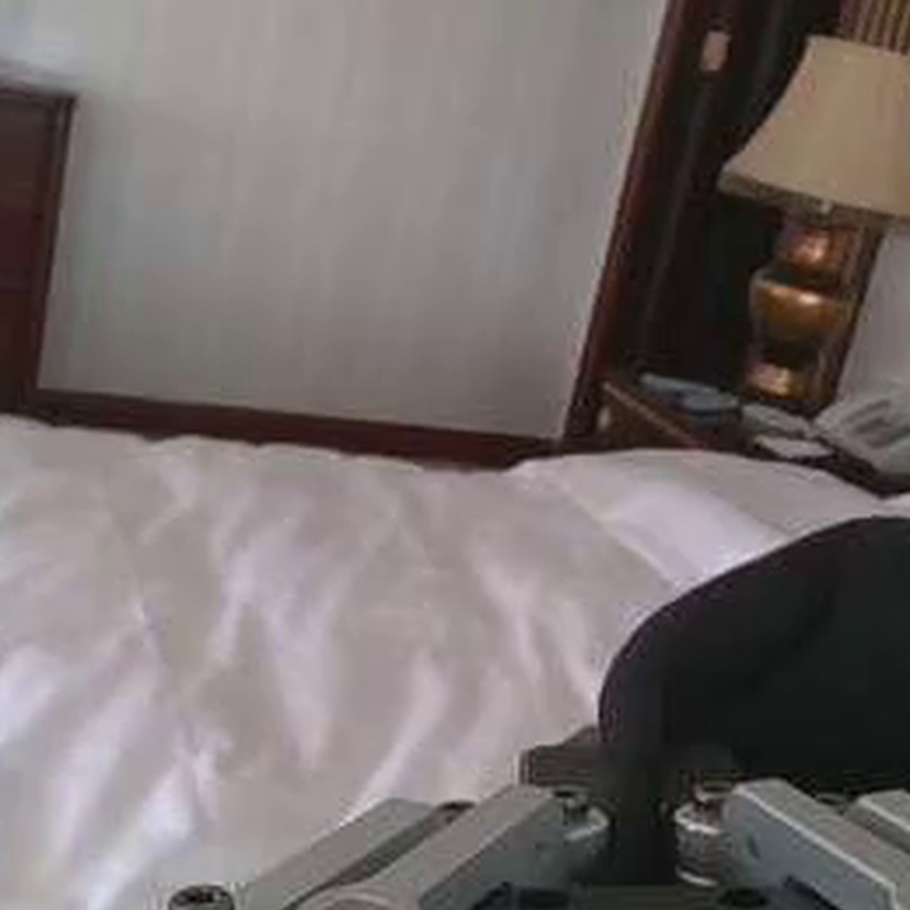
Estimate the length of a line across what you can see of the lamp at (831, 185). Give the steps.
Actual span ≈ 56.2 cm
Edge pixels: (752, 315), (909, 58)
Apparent span = √((909 - 752)² + (315 - 58)²) = 301 px
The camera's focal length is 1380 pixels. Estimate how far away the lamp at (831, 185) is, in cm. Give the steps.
Depth = focal length · actual span / apparent span = 1380 · 56.2 / 301 = 257.7 cm
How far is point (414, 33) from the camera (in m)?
3.51
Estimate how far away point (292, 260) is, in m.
3.58
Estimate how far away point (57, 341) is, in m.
3.41
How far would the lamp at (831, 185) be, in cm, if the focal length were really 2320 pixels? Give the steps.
Depth = focal length · actual span / apparent span = 2320 · 56.2 / 301 = 433.2 cm
